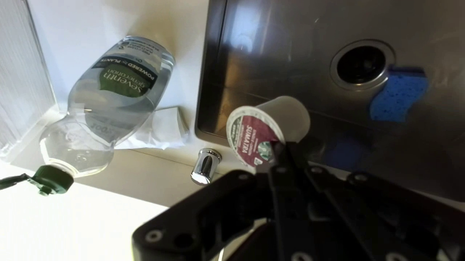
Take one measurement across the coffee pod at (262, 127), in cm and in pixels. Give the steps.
True size ≈ 6.4 cm
Opposite edges: (231, 147), (302, 103)
Size in the image = √((302 - 231)² + (147 - 103)²) = 84 px
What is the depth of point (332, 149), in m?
0.596
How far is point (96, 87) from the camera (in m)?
0.272
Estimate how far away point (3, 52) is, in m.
0.353
